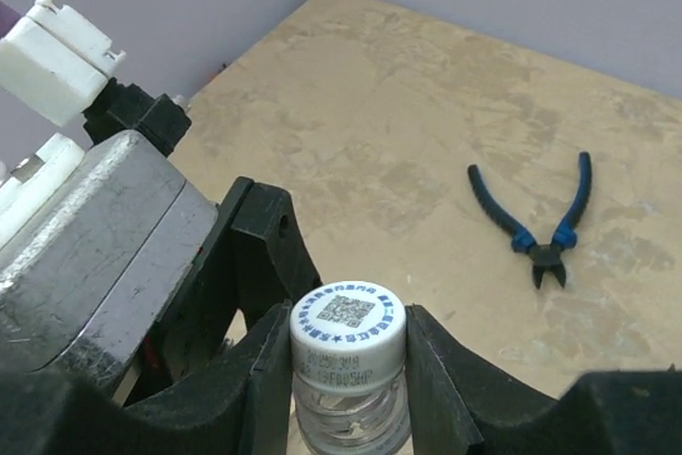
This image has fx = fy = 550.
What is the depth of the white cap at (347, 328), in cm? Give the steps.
Physical span ≈ 2.9 cm
Edge pixels: (347, 281), (347, 395)
Span in pixels = 395 - 281 = 114 px
Distance from the camera = focal length × physical span / span in pixels = 550 × 2.9 / 114 = 14.0 cm
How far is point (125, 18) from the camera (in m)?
0.673
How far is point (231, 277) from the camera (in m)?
0.173
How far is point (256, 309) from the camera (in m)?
0.189
